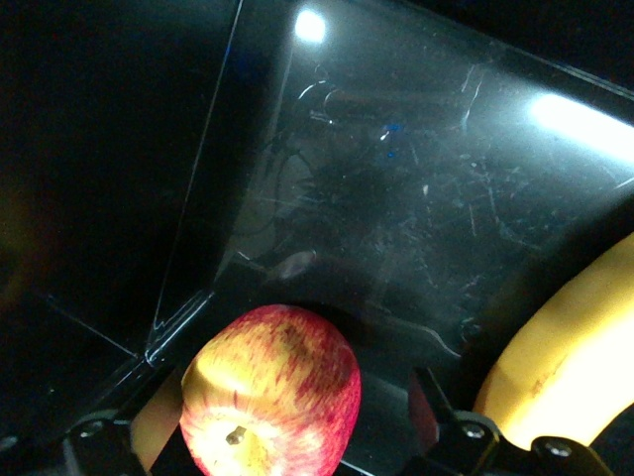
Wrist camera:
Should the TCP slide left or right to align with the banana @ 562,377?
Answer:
right
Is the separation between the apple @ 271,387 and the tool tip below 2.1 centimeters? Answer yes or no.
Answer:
no
